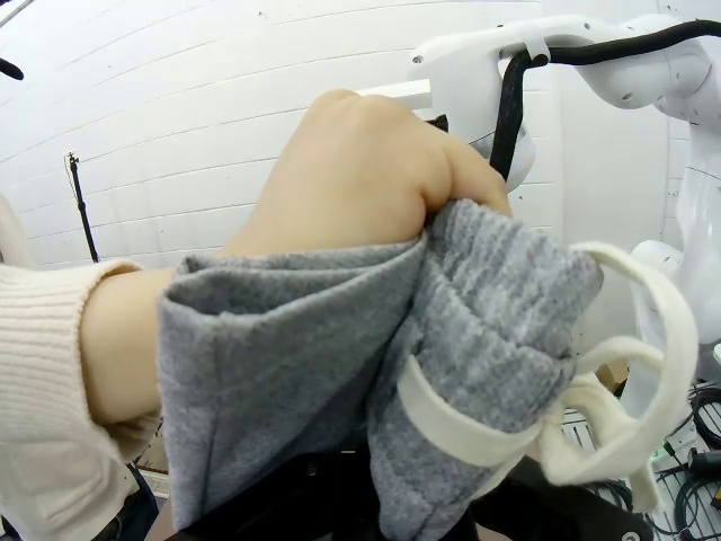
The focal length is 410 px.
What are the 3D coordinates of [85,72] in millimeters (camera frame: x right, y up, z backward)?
(-1390, 1033, -1551)

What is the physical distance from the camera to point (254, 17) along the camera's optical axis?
1.414m

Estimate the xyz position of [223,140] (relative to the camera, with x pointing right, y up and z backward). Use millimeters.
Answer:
(-578, 581, -1619)

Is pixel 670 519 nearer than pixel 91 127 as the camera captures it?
Yes

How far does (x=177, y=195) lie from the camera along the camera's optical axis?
5.708ft

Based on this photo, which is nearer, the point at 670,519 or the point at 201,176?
the point at 670,519

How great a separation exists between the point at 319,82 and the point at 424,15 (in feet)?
1.650

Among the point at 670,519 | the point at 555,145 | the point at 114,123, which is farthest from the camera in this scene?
the point at 114,123

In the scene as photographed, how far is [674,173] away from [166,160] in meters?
2.306

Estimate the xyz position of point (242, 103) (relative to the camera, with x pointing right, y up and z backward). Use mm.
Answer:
(-483, 722, -1554)

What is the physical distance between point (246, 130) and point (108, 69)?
0.848 meters

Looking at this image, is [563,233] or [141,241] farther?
[141,241]

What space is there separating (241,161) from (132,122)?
2.058 ft

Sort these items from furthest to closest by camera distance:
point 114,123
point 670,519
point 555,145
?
point 114,123, point 555,145, point 670,519

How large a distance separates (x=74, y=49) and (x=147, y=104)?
2.062ft

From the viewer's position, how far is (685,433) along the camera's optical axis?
1.822 feet

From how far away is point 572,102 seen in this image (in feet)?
4.423

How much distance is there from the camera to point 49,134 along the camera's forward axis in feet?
5.569

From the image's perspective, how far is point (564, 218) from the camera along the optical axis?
4.999ft

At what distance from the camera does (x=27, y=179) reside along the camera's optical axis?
181.9cm

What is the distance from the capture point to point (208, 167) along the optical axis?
167.0 centimetres

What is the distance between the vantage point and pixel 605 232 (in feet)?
4.963

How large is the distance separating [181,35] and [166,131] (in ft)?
1.475
